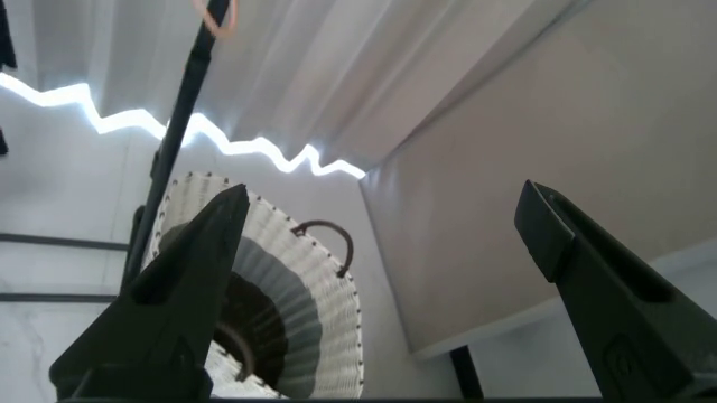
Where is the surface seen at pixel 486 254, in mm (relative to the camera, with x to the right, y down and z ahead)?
(429, 178, 1194)

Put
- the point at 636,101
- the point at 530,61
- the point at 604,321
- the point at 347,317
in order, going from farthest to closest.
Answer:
the point at 530,61
the point at 636,101
the point at 347,317
the point at 604,321

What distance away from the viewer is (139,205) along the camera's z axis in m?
1.05

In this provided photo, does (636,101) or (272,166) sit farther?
(272,166)

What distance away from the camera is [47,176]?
95.2cm

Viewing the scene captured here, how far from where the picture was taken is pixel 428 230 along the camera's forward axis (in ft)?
4.51

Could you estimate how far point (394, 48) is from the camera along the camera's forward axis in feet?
3.81

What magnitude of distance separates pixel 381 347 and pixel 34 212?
1090 millimetres

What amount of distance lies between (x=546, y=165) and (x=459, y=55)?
0.45 metres

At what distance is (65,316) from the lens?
829 mm

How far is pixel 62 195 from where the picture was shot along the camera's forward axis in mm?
950

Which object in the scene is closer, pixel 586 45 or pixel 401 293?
pixel 586 45

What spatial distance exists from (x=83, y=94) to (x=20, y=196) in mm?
367

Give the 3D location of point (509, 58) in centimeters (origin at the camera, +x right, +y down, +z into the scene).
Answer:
(52.5, -48.4, 124.4)

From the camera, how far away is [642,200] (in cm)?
92.0

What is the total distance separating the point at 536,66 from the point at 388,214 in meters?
0.76

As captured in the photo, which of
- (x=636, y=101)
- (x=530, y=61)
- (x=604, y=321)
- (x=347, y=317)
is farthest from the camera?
(x=530, y=61)

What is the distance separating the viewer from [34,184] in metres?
0.93

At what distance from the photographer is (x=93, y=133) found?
1.07 m

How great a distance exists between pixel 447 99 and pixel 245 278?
981 mm

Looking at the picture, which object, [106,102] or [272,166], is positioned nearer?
[106,102]

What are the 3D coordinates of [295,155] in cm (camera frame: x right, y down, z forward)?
(-24.6, -18.4, 148.8)

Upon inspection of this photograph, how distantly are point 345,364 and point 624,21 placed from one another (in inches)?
45.84
